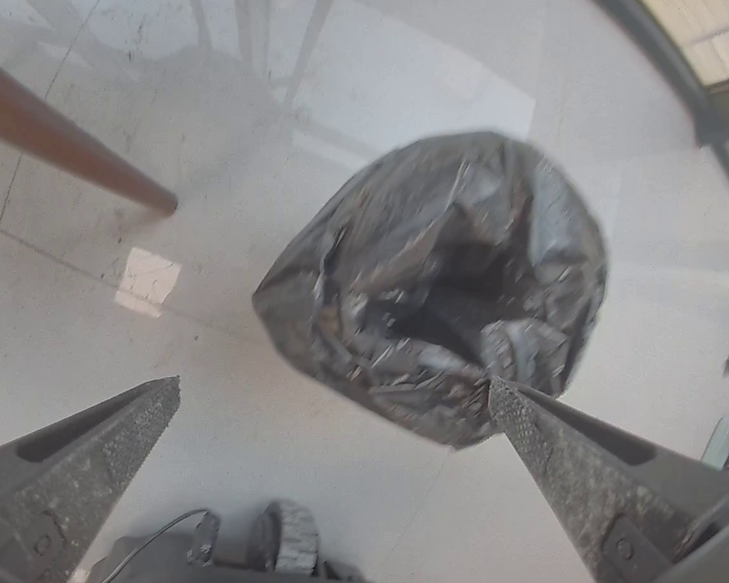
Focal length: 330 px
is the spot at pixel (x=364, y=214) nearer to camera compared to the spot at pixel (x=293, y=41)
yes

closer one? the spot at pixel (x=239, y=167) / the spot at pixel (x=504, y=113)
spot at pixel (x=239, y=167)

Less than 15 cm between the lens and the spot at pixel (x=26, y=271)?
no

Which of these two is further from the camera: the spot at pixel (x=33, y=221), the spot at pixel (x=557, y=50)?
spot at pixel (x=557, y=50)

